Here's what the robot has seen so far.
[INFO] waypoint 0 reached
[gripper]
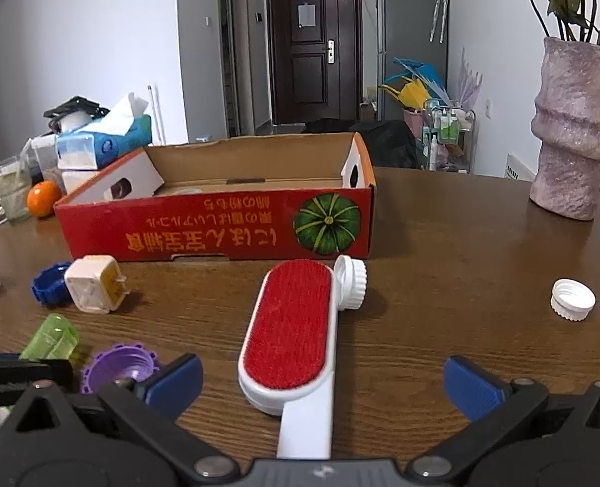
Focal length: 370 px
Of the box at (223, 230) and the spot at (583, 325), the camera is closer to the spot at (583, 325).
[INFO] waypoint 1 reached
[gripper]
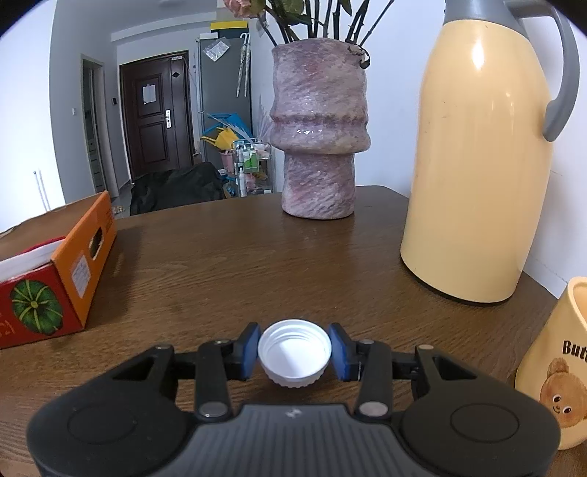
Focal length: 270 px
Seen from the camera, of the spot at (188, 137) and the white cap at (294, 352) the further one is the spot at (188, 137).
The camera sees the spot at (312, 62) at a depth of 24.8 cm.
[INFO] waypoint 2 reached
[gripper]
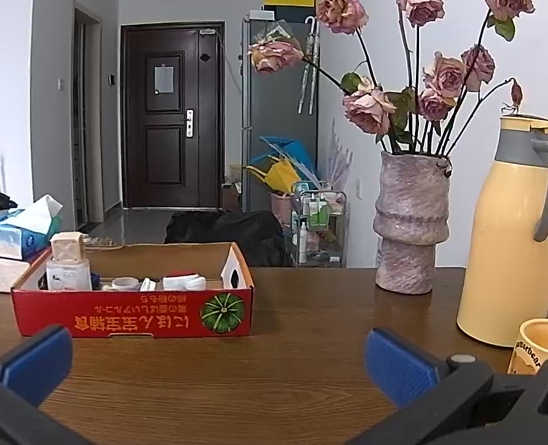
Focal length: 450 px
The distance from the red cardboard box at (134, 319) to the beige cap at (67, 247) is 15.0 cm.
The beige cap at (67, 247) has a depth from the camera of 59.5 cm.
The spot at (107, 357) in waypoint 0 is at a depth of 21.3 cm.
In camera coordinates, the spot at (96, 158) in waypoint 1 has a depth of 262.5 cm.
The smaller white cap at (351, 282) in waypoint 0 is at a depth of 25.0 cm.
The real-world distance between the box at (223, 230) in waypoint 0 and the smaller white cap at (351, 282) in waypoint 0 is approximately 13.4 cm.
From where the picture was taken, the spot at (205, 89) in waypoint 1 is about 222.2 cm away.
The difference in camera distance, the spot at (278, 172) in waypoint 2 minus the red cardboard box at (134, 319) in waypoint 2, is 237.8 cm.
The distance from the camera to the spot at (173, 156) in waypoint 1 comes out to 392.4 cm.
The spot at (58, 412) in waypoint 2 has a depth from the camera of 39.1 cm.
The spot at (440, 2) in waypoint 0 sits 226.8 cm from the camera.
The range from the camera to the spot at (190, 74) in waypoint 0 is 265.5 cm.
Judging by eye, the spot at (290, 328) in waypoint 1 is 13.7 cm from the camera.
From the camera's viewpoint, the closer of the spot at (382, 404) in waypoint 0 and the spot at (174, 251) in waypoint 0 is the spot at (382, 404) in waypoint 0.
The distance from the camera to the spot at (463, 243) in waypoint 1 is 19.4 cm.
